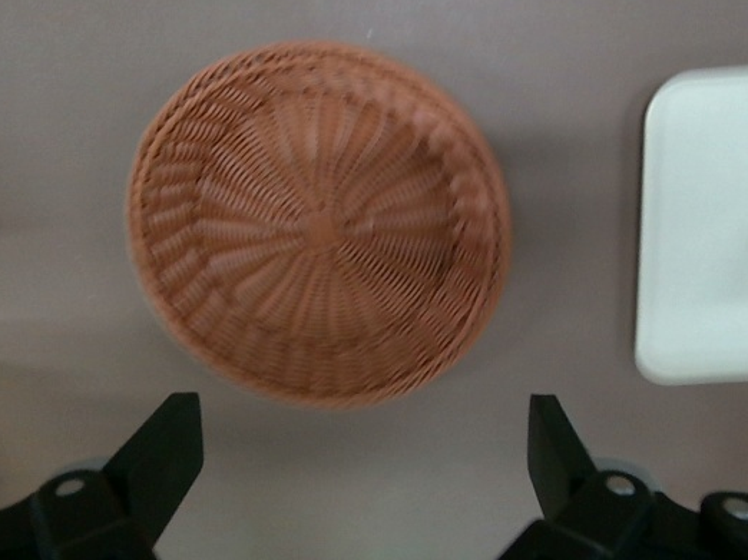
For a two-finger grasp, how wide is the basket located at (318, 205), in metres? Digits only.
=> 0.286
